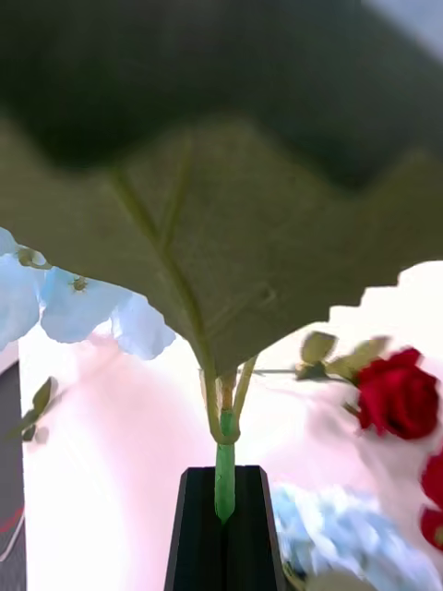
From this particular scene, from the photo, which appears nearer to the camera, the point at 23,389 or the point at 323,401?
the point at 323,401

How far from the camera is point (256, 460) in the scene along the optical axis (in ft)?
1.317

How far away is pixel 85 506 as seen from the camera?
1.545ft

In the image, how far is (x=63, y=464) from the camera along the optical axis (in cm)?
54.5

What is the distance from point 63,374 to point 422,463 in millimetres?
631

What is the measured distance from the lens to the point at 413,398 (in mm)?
335

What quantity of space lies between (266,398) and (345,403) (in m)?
0.097

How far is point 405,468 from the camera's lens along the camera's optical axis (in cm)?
32.7

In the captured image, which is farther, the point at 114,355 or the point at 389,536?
the point at 114,355

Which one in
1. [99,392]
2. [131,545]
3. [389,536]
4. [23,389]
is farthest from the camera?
[23,389]

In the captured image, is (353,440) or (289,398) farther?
(289,398)

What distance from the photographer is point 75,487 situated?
0.502m

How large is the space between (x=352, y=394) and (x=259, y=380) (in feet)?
0.393

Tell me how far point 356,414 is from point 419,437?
63 mm

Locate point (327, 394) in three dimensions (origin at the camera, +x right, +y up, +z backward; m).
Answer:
(0.127, -0.113, -0.416)

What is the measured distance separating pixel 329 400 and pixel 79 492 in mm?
358

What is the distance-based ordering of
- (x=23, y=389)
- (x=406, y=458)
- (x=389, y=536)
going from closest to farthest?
(x=389, y=536) → (x=406, y=458) → (x=23, y=389)

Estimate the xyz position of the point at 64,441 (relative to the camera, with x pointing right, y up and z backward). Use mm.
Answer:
(-245, -233, -579)

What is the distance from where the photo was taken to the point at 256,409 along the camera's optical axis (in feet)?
1.471

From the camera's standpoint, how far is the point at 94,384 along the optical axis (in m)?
0.645

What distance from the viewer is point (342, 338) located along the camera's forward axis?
460 millimetres

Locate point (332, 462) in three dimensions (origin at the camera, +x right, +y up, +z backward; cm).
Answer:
(11.7, -16.6, -36.2)

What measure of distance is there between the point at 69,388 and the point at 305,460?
0.473 meters
